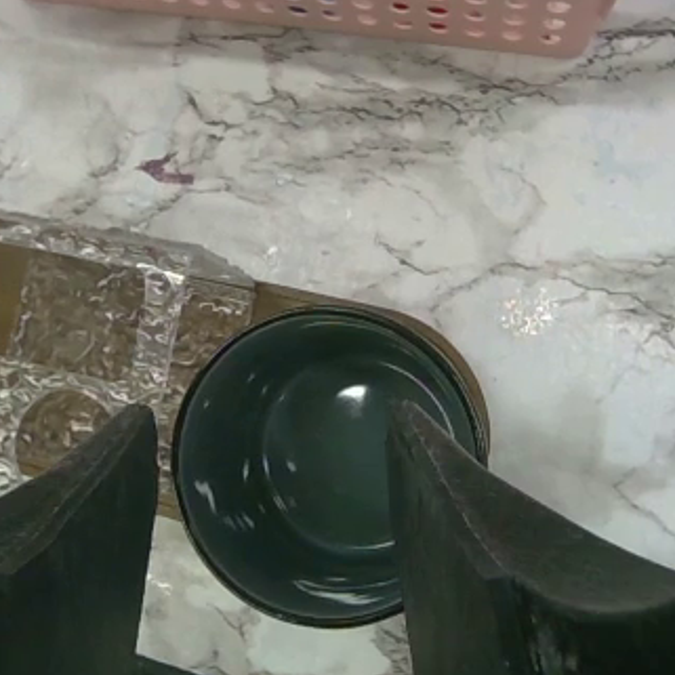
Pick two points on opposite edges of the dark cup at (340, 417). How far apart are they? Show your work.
Real size ≈ 9.0 cm
Opposite edges: (240, 595), (398, 317)
Size in pixels = √((398 − 240)² + (595 − 317)²) = 320 px
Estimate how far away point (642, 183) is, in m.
0.34
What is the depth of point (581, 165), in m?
0.34
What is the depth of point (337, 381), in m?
0.32
